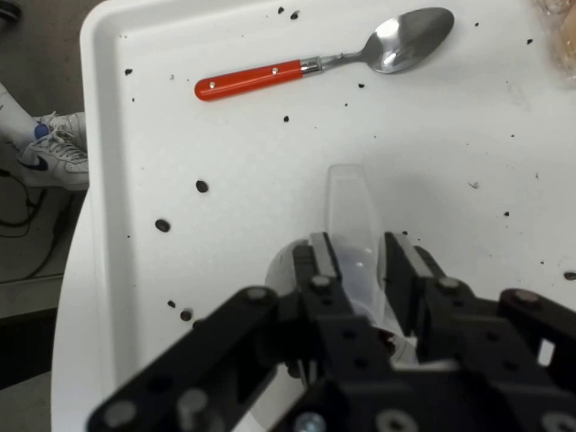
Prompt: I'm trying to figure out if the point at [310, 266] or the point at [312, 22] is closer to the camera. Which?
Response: the point at [310, 266]

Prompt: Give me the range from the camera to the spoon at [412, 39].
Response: 30.7cm

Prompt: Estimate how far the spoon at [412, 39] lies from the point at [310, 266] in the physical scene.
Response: 22.5cm

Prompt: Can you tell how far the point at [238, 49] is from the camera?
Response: 34.5cm

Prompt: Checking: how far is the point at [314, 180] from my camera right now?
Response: 32.7cm

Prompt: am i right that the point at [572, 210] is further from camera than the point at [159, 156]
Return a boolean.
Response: false

